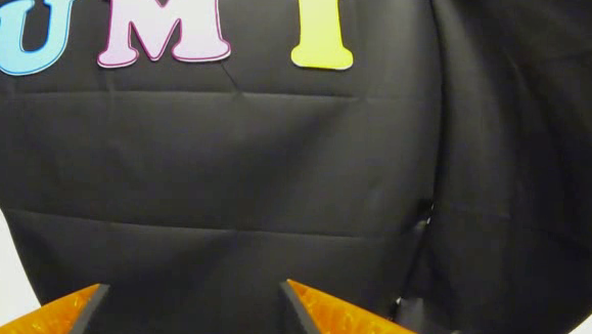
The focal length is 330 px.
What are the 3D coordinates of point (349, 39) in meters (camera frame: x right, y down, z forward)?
(0.146, -0.343, 0.754)

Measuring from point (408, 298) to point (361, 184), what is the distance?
0.410 m

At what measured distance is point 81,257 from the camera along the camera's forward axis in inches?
26.83

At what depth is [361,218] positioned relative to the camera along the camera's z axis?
0.760 metres

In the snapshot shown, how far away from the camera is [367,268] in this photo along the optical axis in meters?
0.770

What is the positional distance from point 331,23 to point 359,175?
41.7 centimetres

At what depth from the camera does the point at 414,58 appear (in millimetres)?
773

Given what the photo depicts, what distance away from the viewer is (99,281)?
68.7 centimetres

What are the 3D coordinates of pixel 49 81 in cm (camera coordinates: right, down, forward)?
(-63.8, -26.6, 68.5)

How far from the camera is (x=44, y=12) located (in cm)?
67.6

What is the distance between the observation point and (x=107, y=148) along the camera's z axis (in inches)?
27.31

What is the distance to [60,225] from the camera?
67.6 centimetres

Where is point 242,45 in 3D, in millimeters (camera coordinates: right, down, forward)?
(-110, -323, 727)

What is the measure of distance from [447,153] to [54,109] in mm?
1010

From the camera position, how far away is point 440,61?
0.786m

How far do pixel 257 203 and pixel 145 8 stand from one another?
0.626 meters

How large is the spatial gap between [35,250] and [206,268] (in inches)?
18.85

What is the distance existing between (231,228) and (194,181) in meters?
0.146
